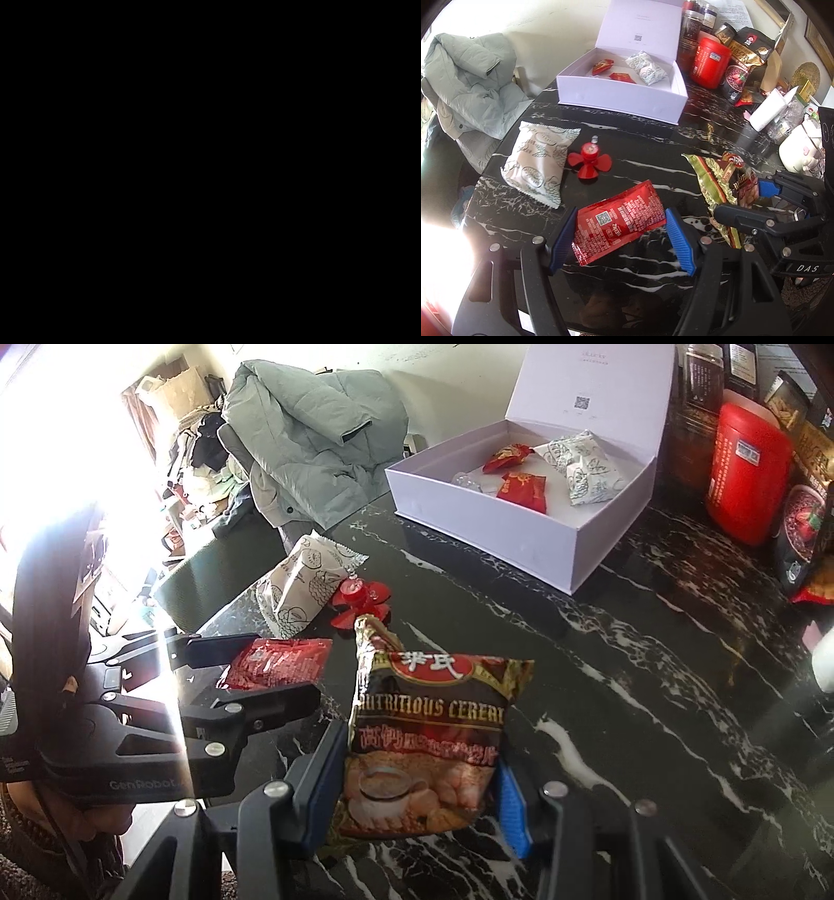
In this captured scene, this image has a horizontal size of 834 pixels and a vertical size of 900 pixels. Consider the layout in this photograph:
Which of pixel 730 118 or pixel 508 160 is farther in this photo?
pixel 730 118

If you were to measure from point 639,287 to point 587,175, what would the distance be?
0.460 feet

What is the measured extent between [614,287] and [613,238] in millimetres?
74

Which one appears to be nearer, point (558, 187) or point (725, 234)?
point (725, 234)

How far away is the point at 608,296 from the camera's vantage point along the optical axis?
0.117 m

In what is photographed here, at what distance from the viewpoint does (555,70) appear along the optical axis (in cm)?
63.6

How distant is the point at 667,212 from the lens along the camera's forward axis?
109 mm

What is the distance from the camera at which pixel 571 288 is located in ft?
0.383

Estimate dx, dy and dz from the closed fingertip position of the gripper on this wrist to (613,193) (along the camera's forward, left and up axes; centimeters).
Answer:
(5.2, 1.1, 0.2)

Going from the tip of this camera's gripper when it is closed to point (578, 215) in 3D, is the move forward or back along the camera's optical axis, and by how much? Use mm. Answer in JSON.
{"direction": "back", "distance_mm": 23}

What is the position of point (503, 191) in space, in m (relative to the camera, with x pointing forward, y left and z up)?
(0.163, 0.156, -0.034)

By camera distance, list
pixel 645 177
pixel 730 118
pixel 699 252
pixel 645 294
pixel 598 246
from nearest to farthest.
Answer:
pixel 699 252
pixel 598 246
pixel 645 294
pixel 645 177
pixel 730 118

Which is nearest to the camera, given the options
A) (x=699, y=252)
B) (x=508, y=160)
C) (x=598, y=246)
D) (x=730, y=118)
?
(x=699, y=252)

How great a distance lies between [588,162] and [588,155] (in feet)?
0.046

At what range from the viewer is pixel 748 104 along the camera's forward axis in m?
0.333

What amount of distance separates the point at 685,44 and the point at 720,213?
0.491 metres

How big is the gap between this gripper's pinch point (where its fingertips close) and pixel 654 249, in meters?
0.067

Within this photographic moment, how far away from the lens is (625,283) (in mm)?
127

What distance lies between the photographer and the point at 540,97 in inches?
11.08

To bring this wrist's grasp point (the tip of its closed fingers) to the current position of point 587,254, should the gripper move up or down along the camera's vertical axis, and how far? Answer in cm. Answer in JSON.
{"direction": "down", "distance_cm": 2.5}

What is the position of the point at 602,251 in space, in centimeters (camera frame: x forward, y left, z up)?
(9.6, 1.4, -5.8)

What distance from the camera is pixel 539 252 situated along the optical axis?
6.4cm

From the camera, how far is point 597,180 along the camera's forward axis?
0.190 metres

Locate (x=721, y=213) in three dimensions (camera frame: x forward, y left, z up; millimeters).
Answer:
(102, -77, -38)

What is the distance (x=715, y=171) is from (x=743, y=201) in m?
0.044

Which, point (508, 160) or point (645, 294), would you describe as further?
point (508, 160)

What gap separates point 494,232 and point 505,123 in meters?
0.593
